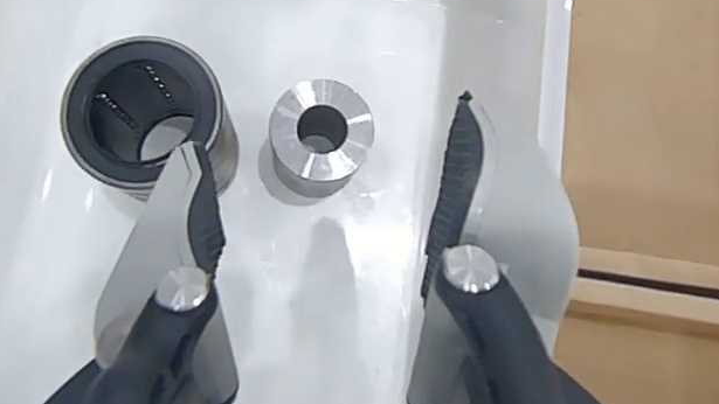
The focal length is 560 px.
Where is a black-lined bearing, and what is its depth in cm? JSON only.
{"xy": [135, 90], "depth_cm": 20.2}
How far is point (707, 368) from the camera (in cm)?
24.7
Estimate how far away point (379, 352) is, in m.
0.24
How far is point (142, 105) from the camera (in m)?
0.22
